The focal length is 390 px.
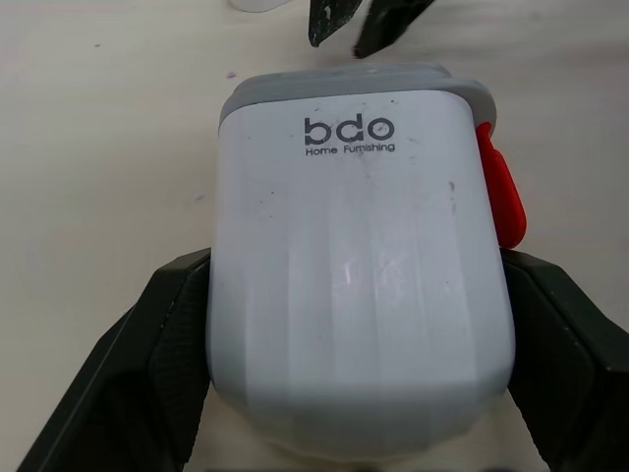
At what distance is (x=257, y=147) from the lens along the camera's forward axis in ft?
0.279

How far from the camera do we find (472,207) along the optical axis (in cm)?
7.5

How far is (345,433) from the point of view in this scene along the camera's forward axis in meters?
0.066

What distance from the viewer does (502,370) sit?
6.7 centimetres

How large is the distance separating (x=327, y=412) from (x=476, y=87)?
0.079m

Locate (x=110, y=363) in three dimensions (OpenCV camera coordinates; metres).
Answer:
(-0.031, 0.020, 0.058)

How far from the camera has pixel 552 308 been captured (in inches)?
2.52

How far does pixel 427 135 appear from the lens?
81mm

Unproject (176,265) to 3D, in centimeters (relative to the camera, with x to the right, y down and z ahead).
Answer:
(-2.8, 0.6, 7.9)

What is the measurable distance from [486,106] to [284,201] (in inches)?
2.24

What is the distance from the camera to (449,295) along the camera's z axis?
0.067m

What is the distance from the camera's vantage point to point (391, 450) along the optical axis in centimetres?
6.8

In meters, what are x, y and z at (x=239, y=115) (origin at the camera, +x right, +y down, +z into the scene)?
(-0.018, -0.028, 0.090)

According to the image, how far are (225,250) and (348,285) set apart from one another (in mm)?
26

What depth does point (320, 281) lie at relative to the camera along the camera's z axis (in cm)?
6.9

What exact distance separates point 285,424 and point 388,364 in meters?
0.021

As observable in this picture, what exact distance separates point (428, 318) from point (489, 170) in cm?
4.8

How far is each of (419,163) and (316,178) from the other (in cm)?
2.1
